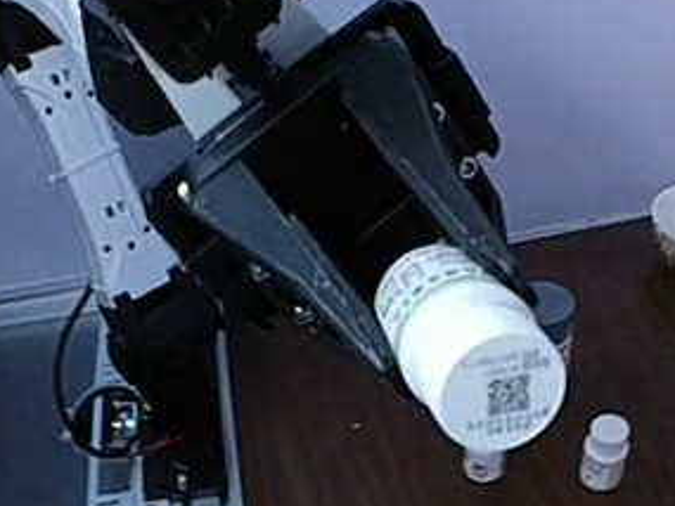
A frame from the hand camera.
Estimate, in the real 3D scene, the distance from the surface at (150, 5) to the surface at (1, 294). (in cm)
They're about 75 cm apart.
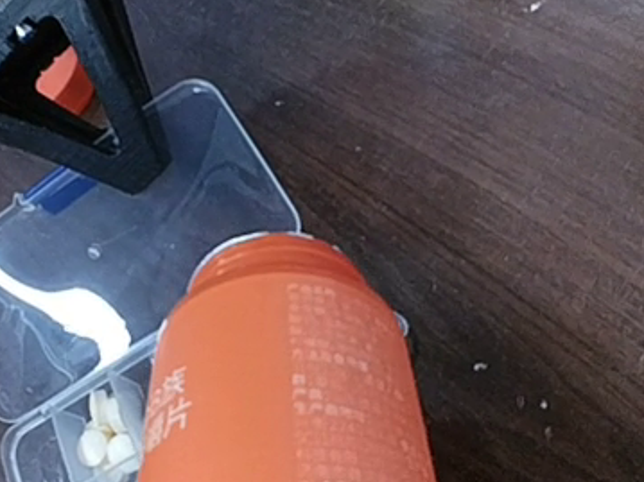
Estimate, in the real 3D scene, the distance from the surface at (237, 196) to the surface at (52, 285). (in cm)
They're about 7 cm apart.
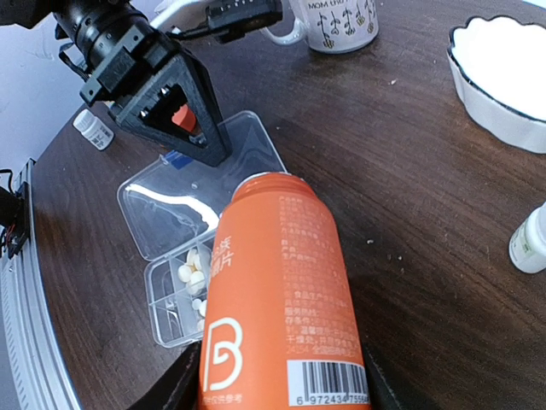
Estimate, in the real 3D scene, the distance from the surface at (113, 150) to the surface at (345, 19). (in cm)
They're about 33 cm apart.
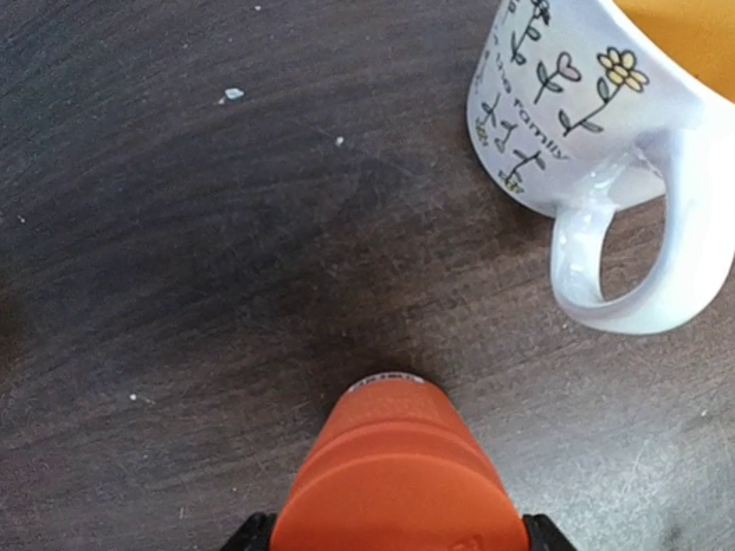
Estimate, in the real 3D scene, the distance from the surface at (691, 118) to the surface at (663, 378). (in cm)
They're about 15 cm apart.
